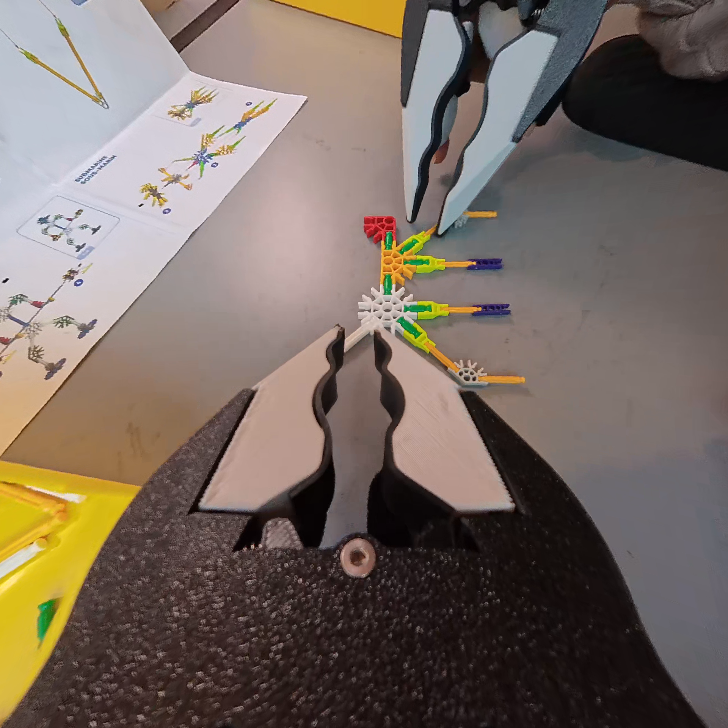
Say how far the grey table at pixel (236, 275) is from the white instruction sheet at pixel (138, 177).
153 mm
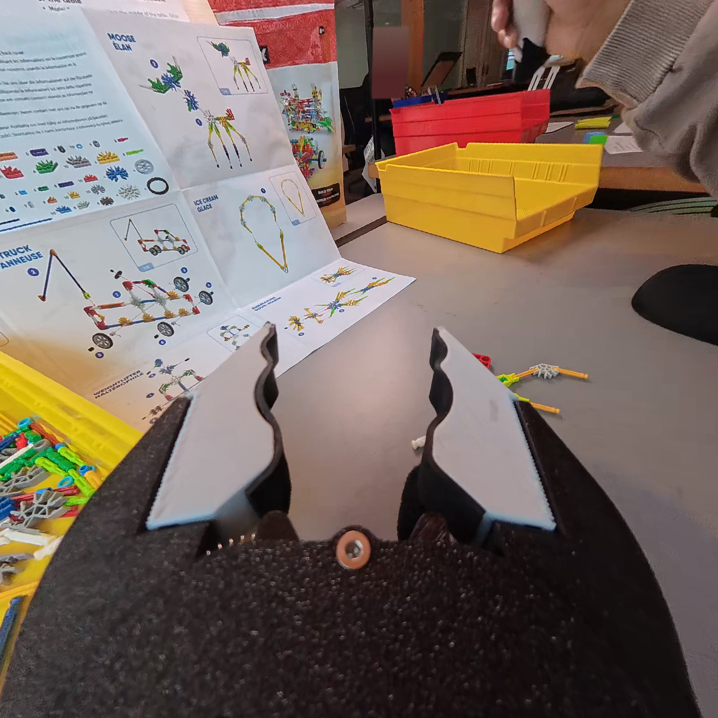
Say how far point (139, 245) is from the small rod-and-connector assembly at pixel (538, 373).
405 mm
